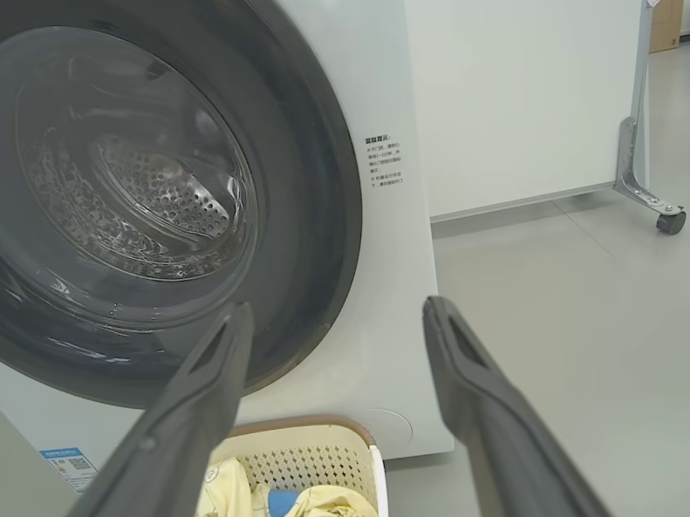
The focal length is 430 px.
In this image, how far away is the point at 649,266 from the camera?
896 millimetres

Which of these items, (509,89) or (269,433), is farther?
(509,89)

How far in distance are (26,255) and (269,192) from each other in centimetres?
28.8

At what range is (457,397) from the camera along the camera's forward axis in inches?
3.54

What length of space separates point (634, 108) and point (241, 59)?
3.485 feet

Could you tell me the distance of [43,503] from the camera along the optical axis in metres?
0.687

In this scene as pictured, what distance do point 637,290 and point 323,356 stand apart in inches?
26.78

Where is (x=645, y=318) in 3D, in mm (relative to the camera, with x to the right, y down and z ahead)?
(534, 107, 772)

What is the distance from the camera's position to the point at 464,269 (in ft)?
3.367

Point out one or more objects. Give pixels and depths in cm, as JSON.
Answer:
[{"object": "basket", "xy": [305, 454], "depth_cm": 56.0}]

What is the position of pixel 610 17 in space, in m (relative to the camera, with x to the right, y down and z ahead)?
(0.573, -0.521, 0.925)

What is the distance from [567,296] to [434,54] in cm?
58.1

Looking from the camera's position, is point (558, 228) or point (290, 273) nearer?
point (290, 273)

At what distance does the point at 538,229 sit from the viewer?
3.666ft

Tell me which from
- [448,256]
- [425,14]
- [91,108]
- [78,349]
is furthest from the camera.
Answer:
[448,256]

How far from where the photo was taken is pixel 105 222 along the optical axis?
1.538ft

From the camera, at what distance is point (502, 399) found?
81 mm

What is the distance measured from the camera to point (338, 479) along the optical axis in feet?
1.874
